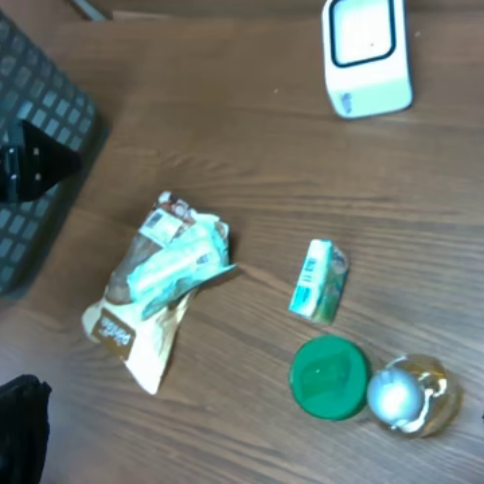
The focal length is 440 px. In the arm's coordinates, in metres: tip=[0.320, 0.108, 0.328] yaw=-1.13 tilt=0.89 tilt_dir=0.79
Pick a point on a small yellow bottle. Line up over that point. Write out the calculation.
Small yellow bottle: at (414, 391)
Going straight down, the gripper lands at: (401, 411)
Error right in the image: about 0.008 m
Error up in the image: about 0.010 m
Image right, in the arm's axes = (cos(yaw), sin(yaw)) = (cos(-1.13), sin(-1.13)) = (0.427, -0.904)
Image up, in the arm's axes = (-sin(yaw), cos(yaw)) = (0.904, 0.427)
Move = error right * image right + error up * image up = 0.008 * (0.427, -0.904) + 0.010 * (0.904, 0.427) = (0.012, -0.003) m
Target = tip + move = (0.320, 0.108) + (0.012, -0.003) = (0.332, 0.105) m
Length of the move = sqrt(0.012^2 + (-0.003)^2) = 0.012 m
Lined up to begin with (within 0.02 m)? 0.012 < 0.02, so yes
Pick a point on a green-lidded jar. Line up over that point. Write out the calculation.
Green-lidded jar: at (328, 377)
Going straight down, the gripper lands at: (401, 411)
Error right in the image: about -0.066 m
Error up in the image: about 0.028 m
Image right, in the arm's axes = (cos(yaw), sin(yaw)) = (cos(-1.13), sin(-1.13)) = (0.427, -0.904)
Image up, in the arm's axes = (-sin(yaw), cos(yaw)) = (0.904, 0.427)
Move = error right * image right + error up * image up = -0.066 * (0.427, -0.904) + 0.028 * (0.904, 0.427) = (-0.003, 0.072) m
Target = tip + move = (0.320, 0.108) + (-0.003, 0.072) = (0.317, 0.180) m
Length of the move = sqrt((-0.003)^2 + 0.072^2) = 0.072 m
Lined up to begin with (within 0.02 m)? 0.072 >= 0.02, so no
